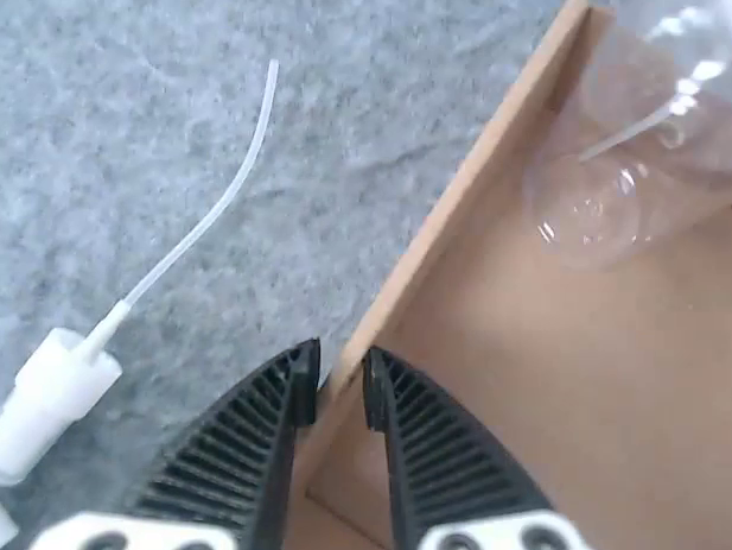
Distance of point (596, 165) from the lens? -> ~16.4 centimetres
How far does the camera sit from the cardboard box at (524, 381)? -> ~15.8 centimetres
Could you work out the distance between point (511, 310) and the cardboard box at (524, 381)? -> ~2.2 centimetres
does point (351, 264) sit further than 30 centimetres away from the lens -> No
